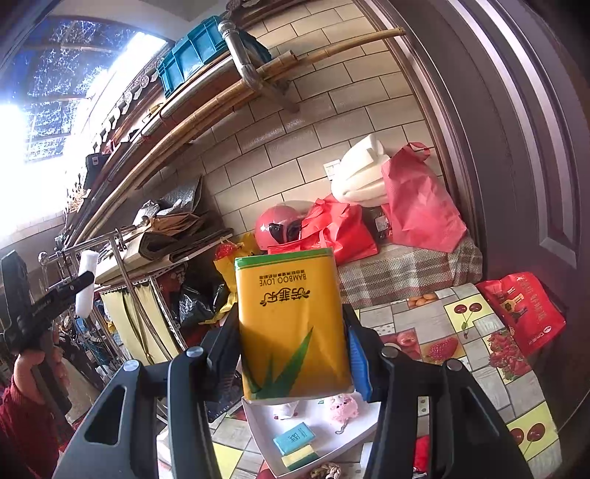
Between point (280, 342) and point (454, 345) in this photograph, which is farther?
point (454, 345)

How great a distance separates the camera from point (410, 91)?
76.9 centimetres

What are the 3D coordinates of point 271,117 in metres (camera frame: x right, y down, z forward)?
(-0.107, -0.677, 1.026)

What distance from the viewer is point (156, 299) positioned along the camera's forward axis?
1.069 metres

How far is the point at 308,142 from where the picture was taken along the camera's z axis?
101.7 cm

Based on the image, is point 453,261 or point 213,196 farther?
point 213,196

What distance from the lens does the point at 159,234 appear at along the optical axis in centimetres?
89.1

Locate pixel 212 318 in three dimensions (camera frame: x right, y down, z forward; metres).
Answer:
(-0.427, 0.365, 1.121)

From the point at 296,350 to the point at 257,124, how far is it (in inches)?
47.70

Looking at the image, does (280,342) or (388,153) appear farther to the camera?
(388,153)

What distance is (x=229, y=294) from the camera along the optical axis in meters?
1.138

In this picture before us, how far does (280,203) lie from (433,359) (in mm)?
982

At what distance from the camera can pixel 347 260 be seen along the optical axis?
2.647 feet

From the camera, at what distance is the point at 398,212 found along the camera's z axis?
2.204 ft

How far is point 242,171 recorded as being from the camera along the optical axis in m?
1.169

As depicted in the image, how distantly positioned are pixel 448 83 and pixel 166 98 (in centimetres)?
103.3

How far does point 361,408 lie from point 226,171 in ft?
4.082

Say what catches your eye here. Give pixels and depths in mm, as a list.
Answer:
- teal packet (294, 437): 318 mm
